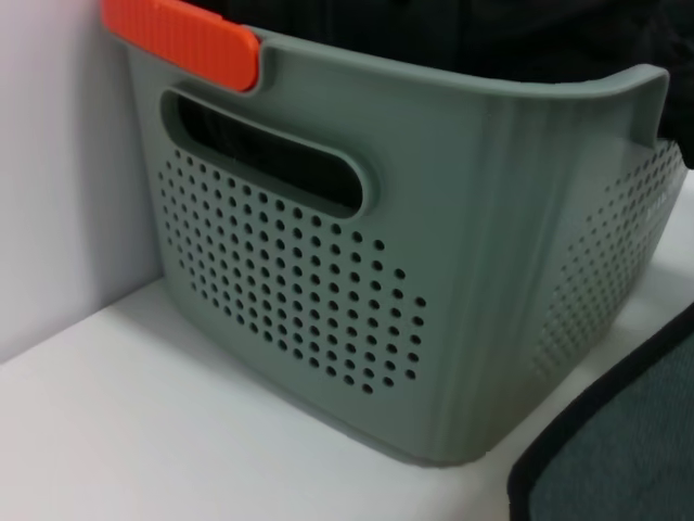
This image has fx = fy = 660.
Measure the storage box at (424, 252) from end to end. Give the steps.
True size: about 29.4 cm
Edge pixels: (158, 227), (641, 274)
Size in the image = sqrt((641 - 158)^2 + (274 - 227)^2) = 485 px
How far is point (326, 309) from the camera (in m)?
0.311
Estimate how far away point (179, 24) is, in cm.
26.0
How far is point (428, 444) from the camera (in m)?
0.326
